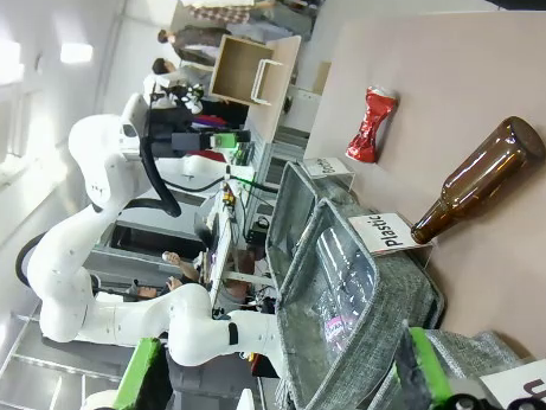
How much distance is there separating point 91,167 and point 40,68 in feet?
10.903

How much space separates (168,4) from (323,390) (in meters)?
6.084

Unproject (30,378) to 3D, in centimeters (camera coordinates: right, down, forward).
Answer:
(-204.4, 143.0, 300.5)

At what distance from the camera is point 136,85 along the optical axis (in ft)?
18.177

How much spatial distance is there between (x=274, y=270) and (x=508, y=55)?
2.059ft

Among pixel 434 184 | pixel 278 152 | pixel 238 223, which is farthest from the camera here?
pixel 238 223

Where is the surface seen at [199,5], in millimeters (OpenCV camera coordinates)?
(-853, -2350, 4647)

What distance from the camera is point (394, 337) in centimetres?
44.8

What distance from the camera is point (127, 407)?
3.76 inches

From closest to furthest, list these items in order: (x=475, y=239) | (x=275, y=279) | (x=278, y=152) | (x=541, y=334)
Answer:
(x=541, y=334)
(x=475, y=239)
(x=275, y=279)
(x=278, y=152)

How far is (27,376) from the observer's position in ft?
9.904

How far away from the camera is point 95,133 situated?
0.742 meters

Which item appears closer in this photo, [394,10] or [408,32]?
[408,32]

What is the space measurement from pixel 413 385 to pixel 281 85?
229.9 cm

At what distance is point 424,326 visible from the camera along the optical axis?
0.456 meters

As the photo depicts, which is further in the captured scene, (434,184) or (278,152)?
(278,152)

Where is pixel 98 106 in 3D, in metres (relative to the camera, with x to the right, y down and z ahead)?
(-2.321, -1.344, 5.355)

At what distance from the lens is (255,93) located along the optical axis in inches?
101.64

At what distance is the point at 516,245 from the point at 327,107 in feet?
2.369

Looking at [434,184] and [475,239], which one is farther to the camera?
[434,184]

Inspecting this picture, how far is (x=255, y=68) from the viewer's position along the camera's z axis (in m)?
2.661

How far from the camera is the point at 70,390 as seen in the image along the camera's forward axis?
310.8 cm

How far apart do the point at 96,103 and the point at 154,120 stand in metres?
5.160
